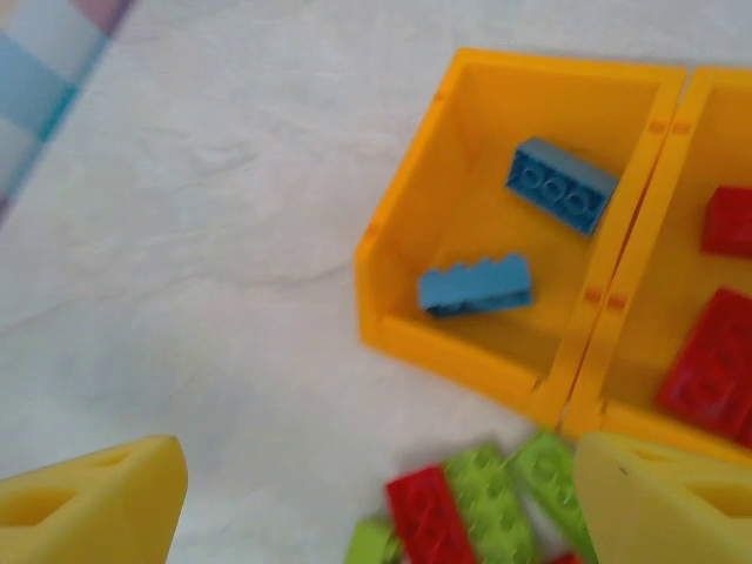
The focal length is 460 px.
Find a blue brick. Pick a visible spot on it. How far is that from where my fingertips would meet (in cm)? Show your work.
Where the fingertips would meet: at (377, 457), depth ~ 9.3 cm
Blue brick: at (549, 176), depth ~ 27.6 cm
Ahead = object depth - fingertip depth = 27.6 - 9.3 = 18.3 cm
Right of the fingertips ~ 10.6 cm
Down from the fingertips ~ -9.9 cm
Straight-line distance = sqrt(ahead**2 + right**2 + down**2) = sqrt(18.3**2 + 10.6**2 + (-9.9)**2) = 23.4 cm
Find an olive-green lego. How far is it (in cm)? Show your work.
Pixel: (497, 525)
Edges: (463, 522), (518, 500)
Size in the image = sqrt((518 - 463)**2 + (522 - 500)**2) = 59 px
Real size ~ 3.1 cm
Distance = focal length * real size / size in the image = 460 * 3.1 / 59 = 24.2 cm
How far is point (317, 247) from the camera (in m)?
0.355
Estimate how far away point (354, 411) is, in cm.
30.0
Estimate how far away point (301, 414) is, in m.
0.313
